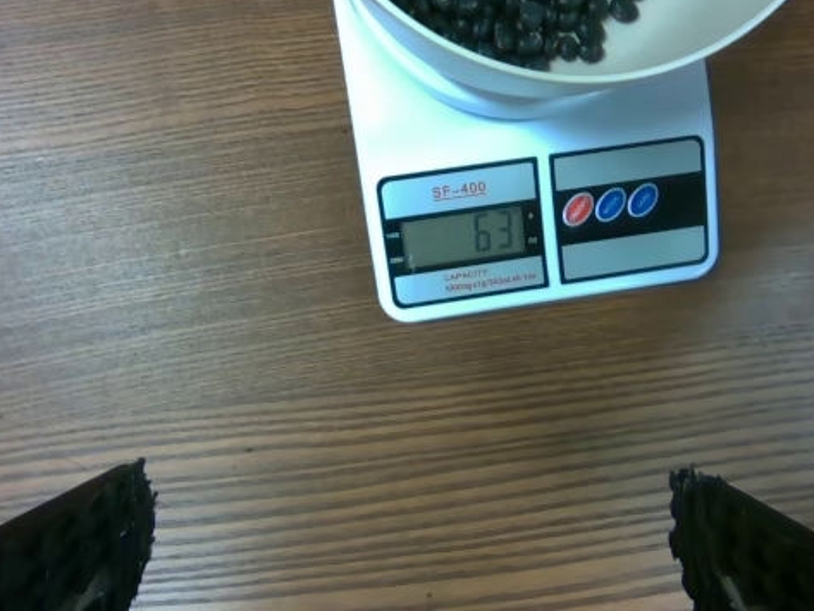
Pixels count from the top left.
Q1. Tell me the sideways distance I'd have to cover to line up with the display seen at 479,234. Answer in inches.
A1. 0.9 in right, more or less.

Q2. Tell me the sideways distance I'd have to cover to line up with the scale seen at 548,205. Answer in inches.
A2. 2.1 in right, more or less.

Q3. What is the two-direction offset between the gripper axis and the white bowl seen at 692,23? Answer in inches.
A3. The gripper should go 3.6 in right and 2.9 in up.

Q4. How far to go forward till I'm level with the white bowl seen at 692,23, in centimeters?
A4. 14.0 cm ahead.

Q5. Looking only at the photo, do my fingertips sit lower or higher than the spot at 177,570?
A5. In the photo, the fingertips appear higher than the spot at 177,570.

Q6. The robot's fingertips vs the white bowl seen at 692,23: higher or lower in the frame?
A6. In the frame, the robot's fingertips appear lower than the white bowl seen at 692,23.

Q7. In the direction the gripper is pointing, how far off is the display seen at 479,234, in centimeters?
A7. 15.6 cm more.

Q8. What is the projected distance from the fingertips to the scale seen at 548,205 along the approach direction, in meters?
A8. Around 0.161 m forward.

